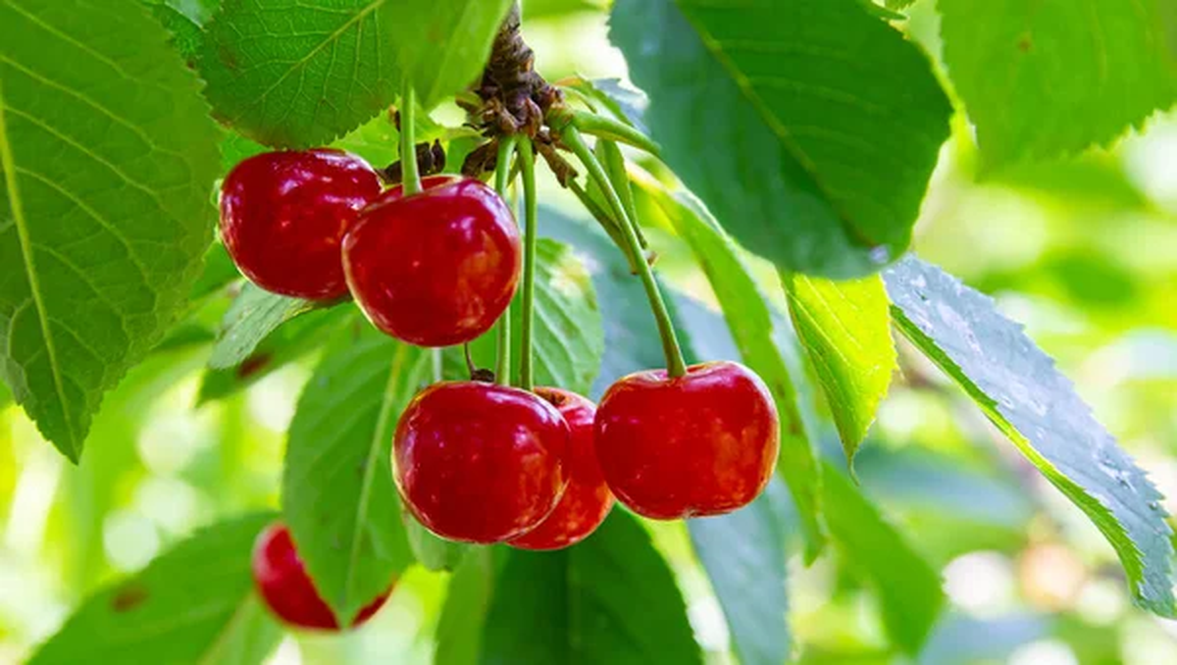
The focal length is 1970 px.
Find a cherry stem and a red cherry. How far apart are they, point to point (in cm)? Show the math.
Cherry stem: pixel (528, 259), depth ≈ 25.5 cm
Red cherry: pixel (687, 440), depth ≈ 24.8 cm
Difference across the image ≈ 3.1 cm
Depth difference = 25.5 − 24.8 = 0.7 cm
Distance = √(difference across the image² + depth difference²) = √(3.1² + 0.7²) = 3.2 cm
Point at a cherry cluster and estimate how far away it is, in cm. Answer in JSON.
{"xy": [483, 420], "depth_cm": 24.0}
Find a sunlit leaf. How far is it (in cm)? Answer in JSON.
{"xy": [1038, 418], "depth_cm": 26.4}
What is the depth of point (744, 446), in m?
0.249
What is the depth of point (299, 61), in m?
0.242
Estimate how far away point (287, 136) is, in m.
0.242
